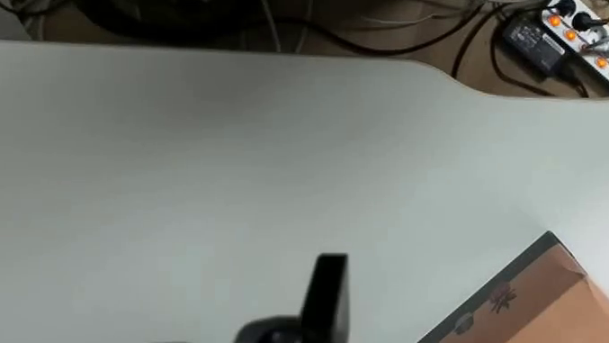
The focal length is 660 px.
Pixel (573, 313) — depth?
51.9 cm.
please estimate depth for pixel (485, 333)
57.1 cm.
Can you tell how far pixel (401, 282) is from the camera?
66.6 cm.
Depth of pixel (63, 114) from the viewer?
65.8 cm.
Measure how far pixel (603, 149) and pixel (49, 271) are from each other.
56.2 cm.
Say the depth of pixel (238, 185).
66.0 cm.
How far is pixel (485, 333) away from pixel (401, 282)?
11.8 cm.
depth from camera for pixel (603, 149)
61.8 cm.
